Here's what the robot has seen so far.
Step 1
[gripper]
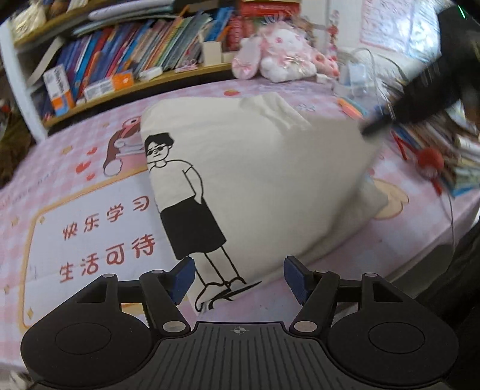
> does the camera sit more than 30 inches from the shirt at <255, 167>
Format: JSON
{"answer": false}
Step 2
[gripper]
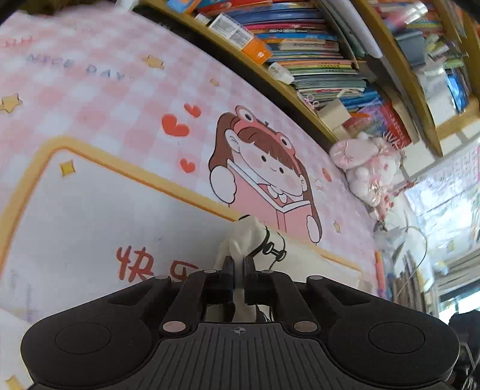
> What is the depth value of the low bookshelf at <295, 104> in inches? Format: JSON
{"answer_in": 18.5}
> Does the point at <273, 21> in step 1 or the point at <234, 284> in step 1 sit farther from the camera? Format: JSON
{"answer": "point at <273, 21> in step 1"}
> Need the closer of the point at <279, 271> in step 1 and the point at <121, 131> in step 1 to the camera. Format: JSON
{"answer": "point at <279, 271> in step 1"}
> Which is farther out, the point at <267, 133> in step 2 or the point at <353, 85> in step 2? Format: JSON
{"answer": "point at <353, 85> in step 2"}
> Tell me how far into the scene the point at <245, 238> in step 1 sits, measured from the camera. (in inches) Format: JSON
{"answer_in": 8.4}
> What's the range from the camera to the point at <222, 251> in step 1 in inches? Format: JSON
{"answer_in": 8.1}
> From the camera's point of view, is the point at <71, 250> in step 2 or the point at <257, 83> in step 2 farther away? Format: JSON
{"answer": "point at <257, 83> in step 2"}
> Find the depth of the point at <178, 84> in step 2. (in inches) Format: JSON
{"answer_in": 10.1}
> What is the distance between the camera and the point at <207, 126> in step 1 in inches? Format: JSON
{"answer_in": 12.9}
